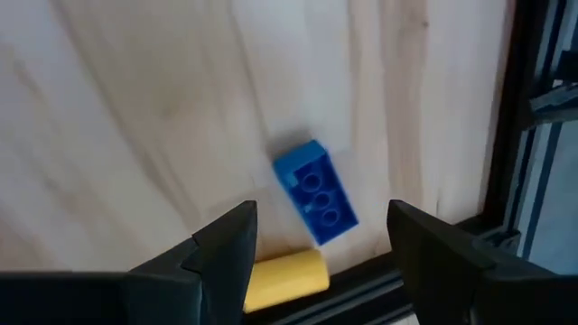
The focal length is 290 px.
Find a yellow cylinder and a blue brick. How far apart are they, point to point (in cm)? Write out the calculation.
Yellow cylinder: at (284, 274), depth ≈ 20.1 cm
Blue brick: at (316, 191), depth ≈ 18.0 cm
Offset across the image ≈ 6.2 cm
Depth offset = 20.1 - 18.0 = 2.1 cm
Total distance = √(offset across the image² + depth offset²) = √(6.2² + 2.1²) = 6.5 cm
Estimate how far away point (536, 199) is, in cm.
27.2
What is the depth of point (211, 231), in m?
0.08
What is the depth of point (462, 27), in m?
0.18
